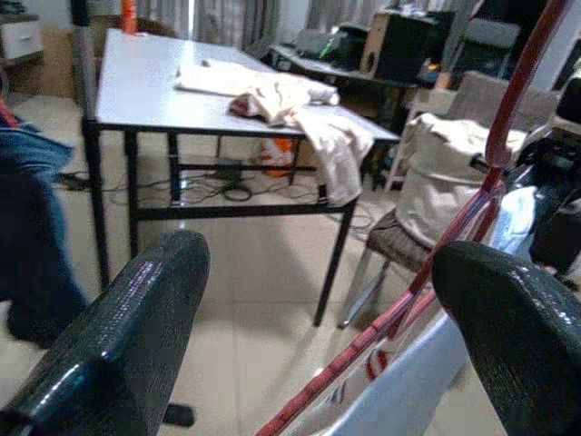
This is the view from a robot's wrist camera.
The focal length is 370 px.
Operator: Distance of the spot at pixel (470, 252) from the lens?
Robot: 0.088 m
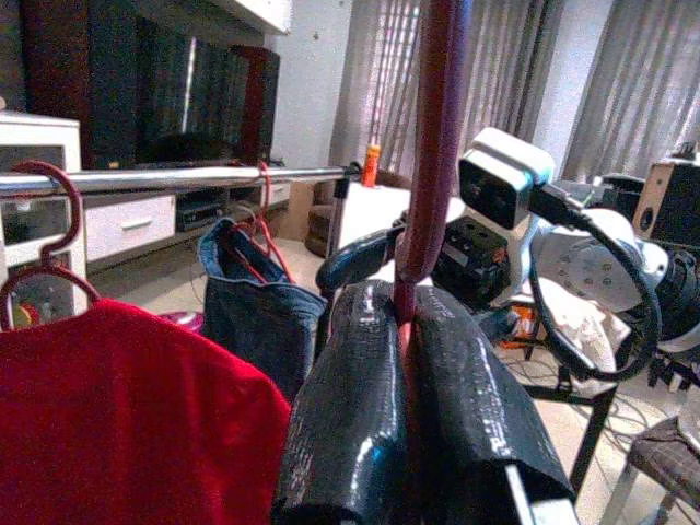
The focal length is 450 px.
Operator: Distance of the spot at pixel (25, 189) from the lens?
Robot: 0.306 m
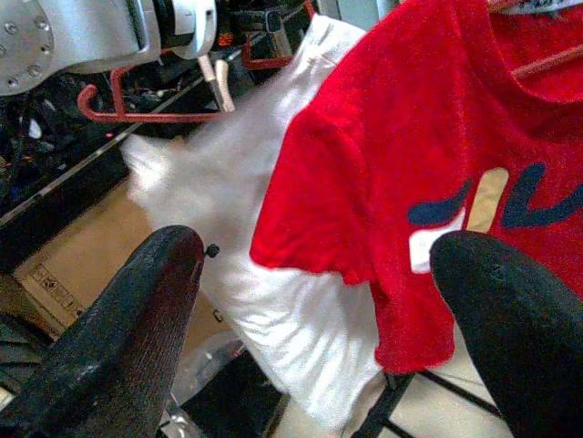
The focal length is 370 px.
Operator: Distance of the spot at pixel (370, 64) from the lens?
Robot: 0.252 m
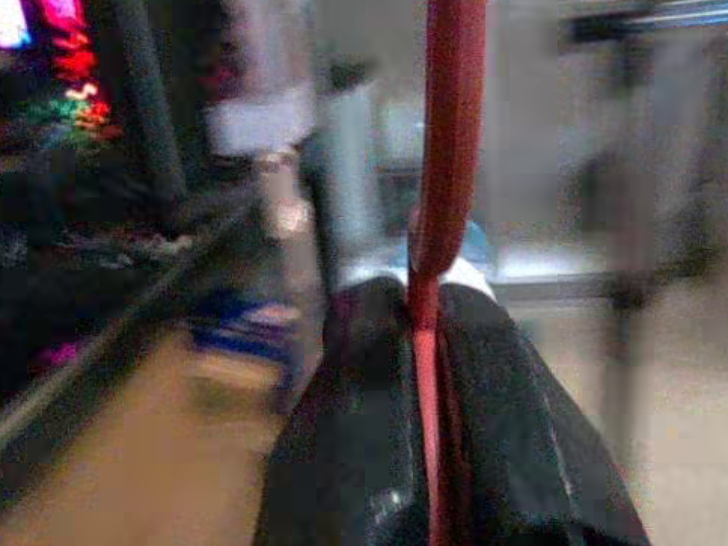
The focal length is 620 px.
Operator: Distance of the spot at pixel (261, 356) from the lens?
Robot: 0.888 m
